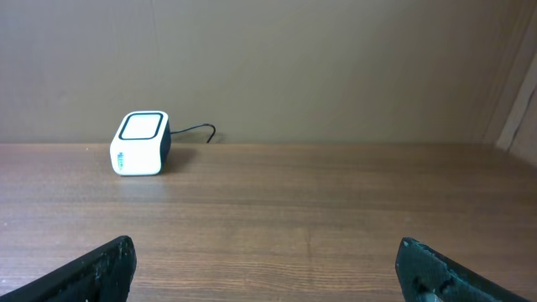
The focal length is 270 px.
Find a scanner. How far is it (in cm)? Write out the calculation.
Position in the image: (141, 143)
Edges: (111, 143), (170, 143)
Span in the image = 170 − 111 = 59 px
Actual span ≈ 10.4 cm
Depth = focal length × actual span ÷ span in the image = 270 × 10.4 ÷ 59 = 47.6 cm
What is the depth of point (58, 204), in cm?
42.1
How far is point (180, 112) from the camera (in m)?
0.618
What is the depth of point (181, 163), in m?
0.541
